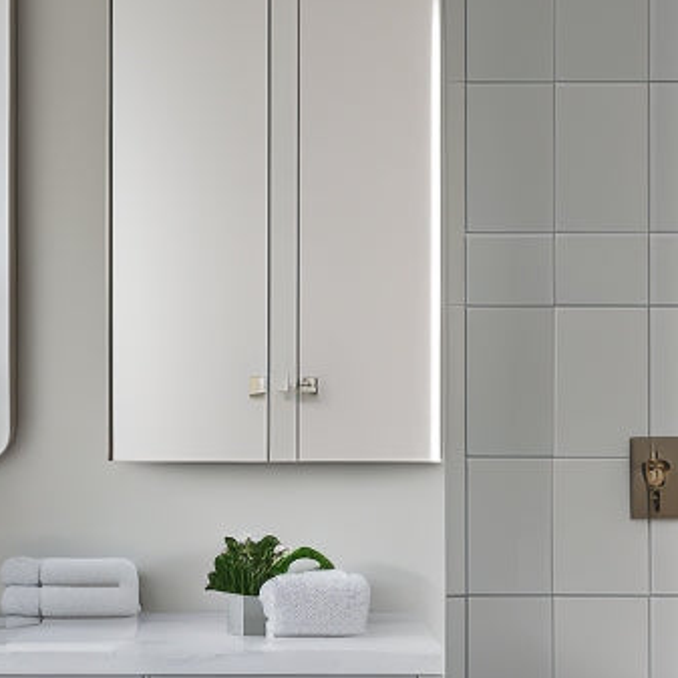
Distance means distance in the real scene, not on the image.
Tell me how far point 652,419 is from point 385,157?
0.80 meters

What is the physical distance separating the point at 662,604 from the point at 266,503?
857mm

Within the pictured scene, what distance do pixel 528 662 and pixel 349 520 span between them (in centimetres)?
58

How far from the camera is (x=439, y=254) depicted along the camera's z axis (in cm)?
234

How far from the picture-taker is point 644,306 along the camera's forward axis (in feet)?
9.09

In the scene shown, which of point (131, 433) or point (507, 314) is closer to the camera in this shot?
point (131, 433)

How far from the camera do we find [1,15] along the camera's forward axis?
2.36 metres

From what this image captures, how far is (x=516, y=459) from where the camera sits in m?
2.74

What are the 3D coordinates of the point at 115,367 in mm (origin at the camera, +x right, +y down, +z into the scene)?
(-373, 47, 2331)

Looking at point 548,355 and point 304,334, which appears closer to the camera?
point 304,334

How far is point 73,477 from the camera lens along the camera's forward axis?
2.37m

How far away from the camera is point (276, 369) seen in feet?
7.66

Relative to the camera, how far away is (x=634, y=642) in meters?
2.74

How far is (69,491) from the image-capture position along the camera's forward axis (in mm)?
2365

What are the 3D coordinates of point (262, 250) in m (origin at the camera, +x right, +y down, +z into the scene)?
(-0.13, -0.15, 2.34)

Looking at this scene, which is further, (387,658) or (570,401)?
(570,401)

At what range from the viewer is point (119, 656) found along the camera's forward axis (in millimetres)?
1985

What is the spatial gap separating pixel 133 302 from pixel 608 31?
1098mm

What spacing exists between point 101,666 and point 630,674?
1.18 metres

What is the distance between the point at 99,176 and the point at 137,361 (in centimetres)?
33

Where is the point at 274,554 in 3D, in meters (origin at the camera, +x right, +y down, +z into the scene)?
(-0.10, 0.35, 2.26)
